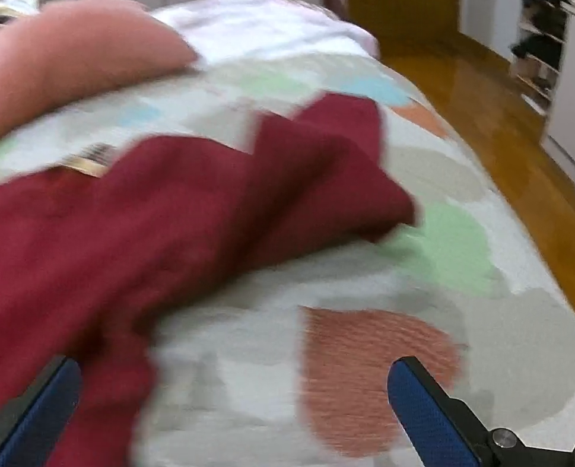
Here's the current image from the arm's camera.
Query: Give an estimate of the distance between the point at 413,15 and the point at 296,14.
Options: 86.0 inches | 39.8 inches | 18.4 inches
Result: 86.0 inches
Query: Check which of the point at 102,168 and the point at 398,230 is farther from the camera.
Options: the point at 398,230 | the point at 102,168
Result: the point at 102,168
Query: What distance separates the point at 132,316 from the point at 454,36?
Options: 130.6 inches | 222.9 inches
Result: 130.6 inches
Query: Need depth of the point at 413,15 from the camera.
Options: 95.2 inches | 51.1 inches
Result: 95.2 inches
